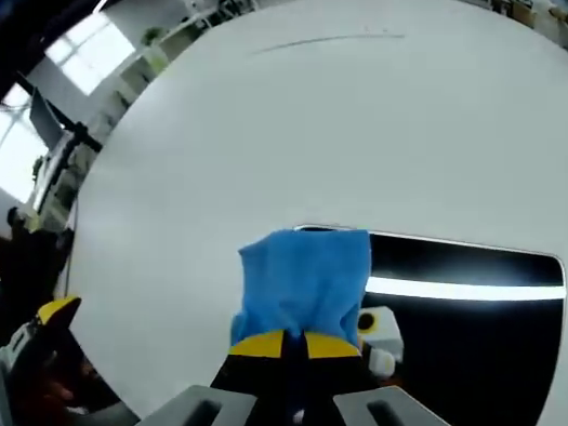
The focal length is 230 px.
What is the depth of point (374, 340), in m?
0.107
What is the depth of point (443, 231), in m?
0.128
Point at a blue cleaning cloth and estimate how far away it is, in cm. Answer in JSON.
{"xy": [305, 278], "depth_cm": 11.3}
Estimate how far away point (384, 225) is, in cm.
14.6
